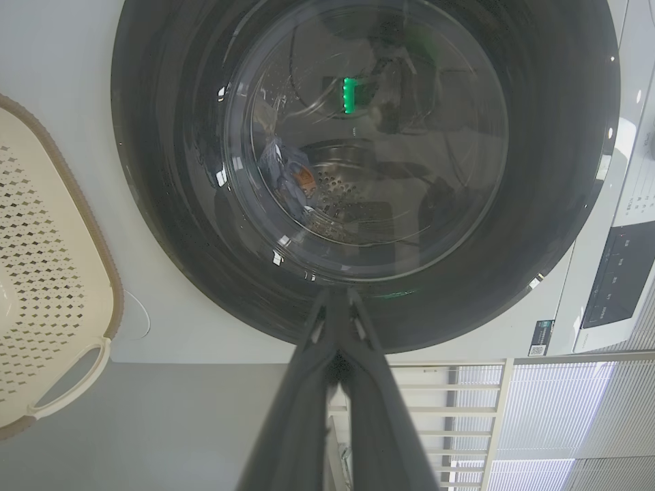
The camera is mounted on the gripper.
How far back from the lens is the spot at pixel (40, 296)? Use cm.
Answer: 43.4cm.
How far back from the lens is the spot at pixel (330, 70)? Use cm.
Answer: 35.4cm.
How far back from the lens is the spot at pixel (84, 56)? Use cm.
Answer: 34.4cm.
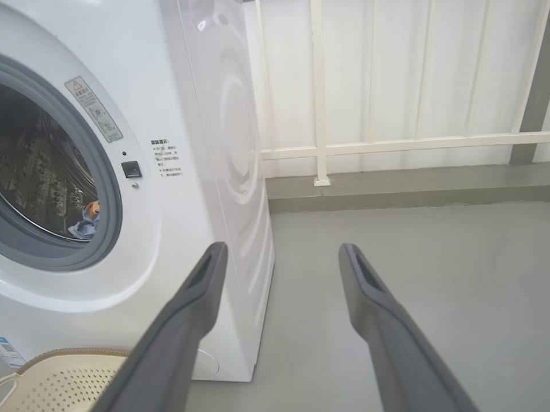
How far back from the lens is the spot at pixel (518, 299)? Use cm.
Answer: 67.6cm.
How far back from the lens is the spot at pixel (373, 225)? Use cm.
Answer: 108.4cm.
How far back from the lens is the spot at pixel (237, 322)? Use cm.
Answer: 47.7cm.
